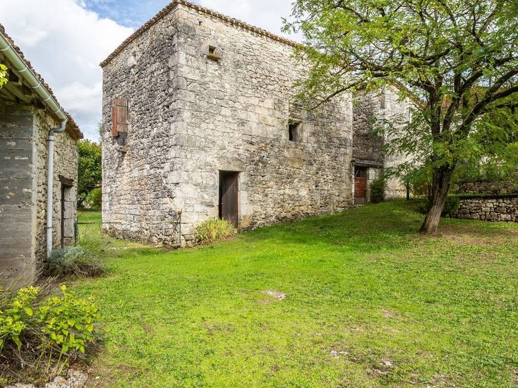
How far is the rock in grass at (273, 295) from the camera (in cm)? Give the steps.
Endpoints: (261, 291), (283, 299)
True size: about 33.4 cm
Size in pixels = sqrt((283 - 261)^2 + (299 - 291)^2) = 23 px
Focal length: about 360 px
Distance = focal length * true size / size in pixels = 360 * 33.4 / 23 = 522.8 cm
